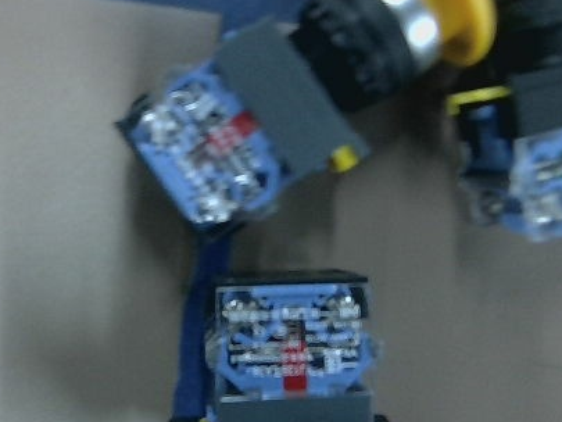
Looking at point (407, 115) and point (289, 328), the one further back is point (407, 115).
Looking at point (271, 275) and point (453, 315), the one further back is point (453, 315).
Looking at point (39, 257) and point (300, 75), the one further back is point (39, 257).
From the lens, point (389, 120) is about seven inches away.
